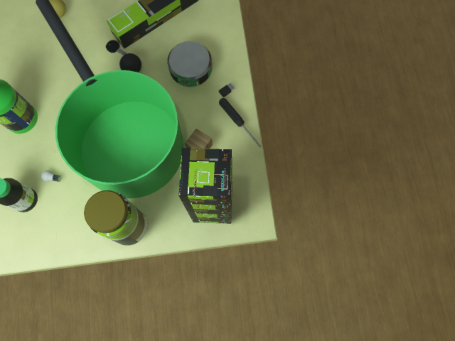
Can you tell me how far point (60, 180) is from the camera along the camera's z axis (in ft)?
2.62

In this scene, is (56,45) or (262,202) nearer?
(262,202)

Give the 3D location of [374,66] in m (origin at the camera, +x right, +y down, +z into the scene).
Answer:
(0.545, -0.386, 1.620)

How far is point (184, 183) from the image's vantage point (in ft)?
1.90

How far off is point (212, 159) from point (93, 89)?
0.30 metres

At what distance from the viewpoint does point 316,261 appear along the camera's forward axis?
1.43m

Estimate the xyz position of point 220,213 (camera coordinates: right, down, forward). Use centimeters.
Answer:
(-1.2, 6.8, 68.6)

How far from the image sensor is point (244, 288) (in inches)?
55.33

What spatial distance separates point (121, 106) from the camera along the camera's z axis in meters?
0.84

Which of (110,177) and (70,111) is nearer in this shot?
(70,111)

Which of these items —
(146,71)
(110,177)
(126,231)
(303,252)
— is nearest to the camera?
(126,231)

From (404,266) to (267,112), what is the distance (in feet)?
2.27

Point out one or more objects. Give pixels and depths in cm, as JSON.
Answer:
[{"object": "can", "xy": [190, 63], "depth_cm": 83.0}, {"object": "cube", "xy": [198, 141], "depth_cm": 78.6}]

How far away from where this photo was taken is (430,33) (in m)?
1.66

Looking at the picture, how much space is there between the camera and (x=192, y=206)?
63.9cm

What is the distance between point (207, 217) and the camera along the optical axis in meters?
0.72

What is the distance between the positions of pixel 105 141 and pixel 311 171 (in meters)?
0.87

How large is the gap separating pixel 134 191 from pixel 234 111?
23.8cm
